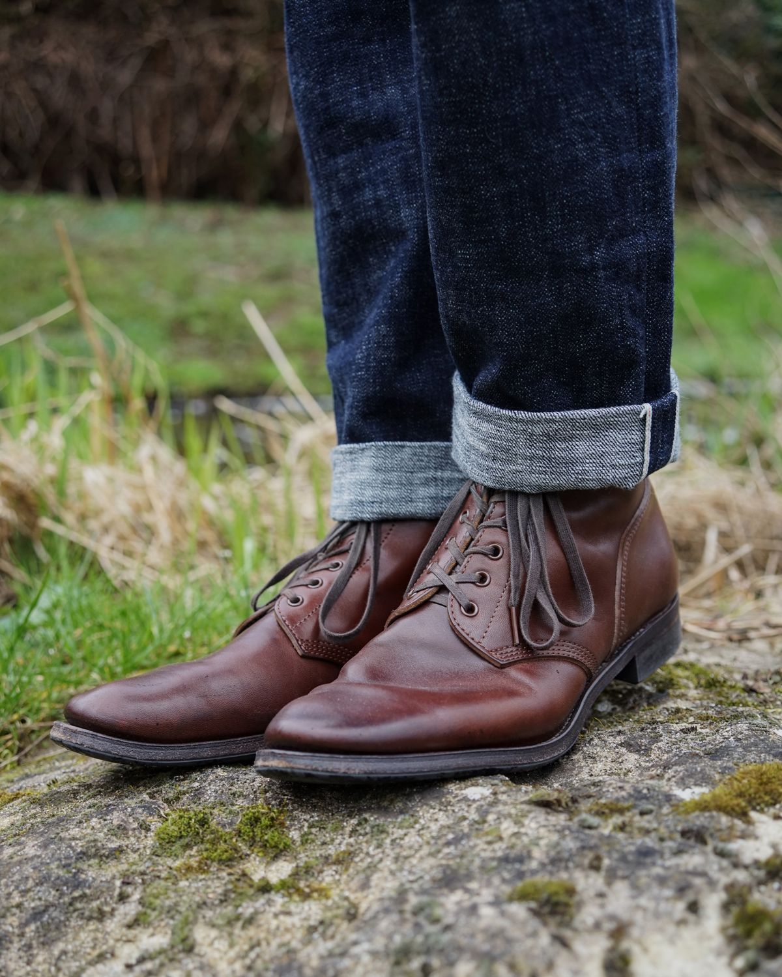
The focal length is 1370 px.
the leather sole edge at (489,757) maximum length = 28 centimetres
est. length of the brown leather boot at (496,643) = 30 centimetres
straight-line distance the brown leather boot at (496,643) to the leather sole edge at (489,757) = 8 centimetres
